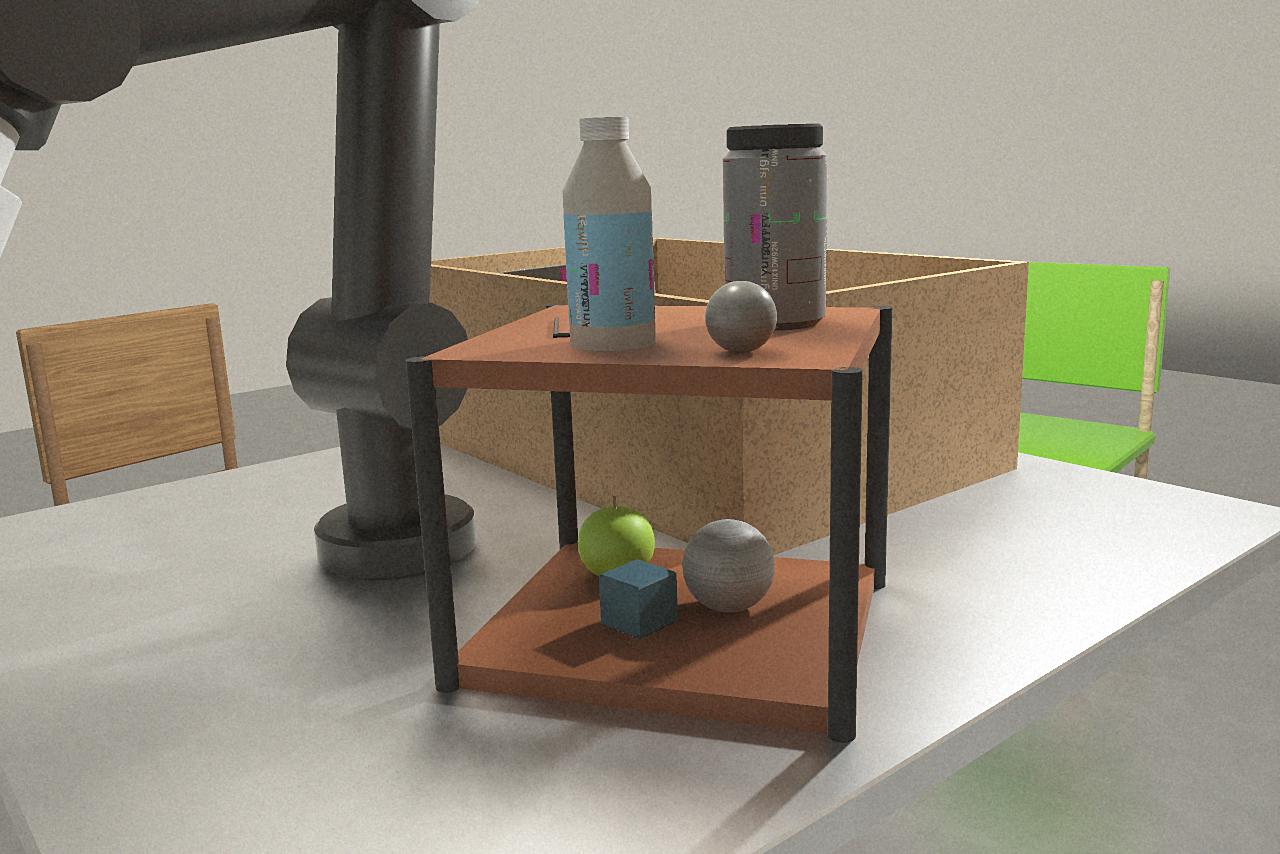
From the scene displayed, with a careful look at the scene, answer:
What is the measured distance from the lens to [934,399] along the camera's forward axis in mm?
1023

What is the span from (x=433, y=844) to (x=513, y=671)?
0.515 feet

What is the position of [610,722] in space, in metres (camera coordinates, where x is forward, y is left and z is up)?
(0.660, 0.018, -0.184)

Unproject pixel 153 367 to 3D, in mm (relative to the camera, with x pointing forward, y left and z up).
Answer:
(2326, 1065, 130)

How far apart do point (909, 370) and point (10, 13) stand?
0.75 m

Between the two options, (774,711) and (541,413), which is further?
(541,413)

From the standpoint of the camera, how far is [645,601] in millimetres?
727

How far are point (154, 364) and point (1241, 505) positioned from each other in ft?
6.93

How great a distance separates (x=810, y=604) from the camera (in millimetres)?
777

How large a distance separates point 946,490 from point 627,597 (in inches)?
18.16

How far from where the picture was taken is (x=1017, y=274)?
1.07 metres

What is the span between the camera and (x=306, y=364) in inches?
35.09

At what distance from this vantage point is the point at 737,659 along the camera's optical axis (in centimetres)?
69.8

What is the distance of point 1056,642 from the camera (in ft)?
2.44

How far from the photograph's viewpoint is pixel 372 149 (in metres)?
0.85

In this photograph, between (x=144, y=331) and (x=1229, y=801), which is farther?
(x=144, y=331)

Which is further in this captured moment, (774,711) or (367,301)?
(367,301)

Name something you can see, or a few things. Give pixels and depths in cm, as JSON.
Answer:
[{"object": "cube", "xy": [638, 598], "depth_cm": 72.2}, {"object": "ball", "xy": [728, 565], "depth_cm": 73.4}]
